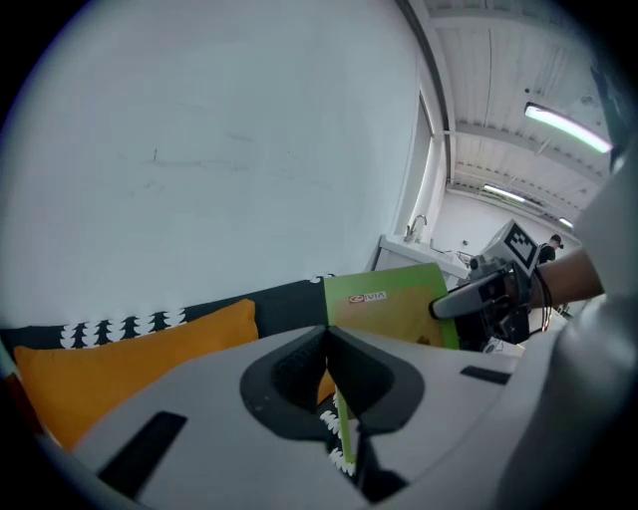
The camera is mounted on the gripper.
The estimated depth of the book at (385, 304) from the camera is 163 mm.
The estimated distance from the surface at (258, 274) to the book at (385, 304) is 315 mm.
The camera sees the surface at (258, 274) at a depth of 372 mm.
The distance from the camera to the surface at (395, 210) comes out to 906 mm.
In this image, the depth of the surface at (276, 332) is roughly 355 mm.
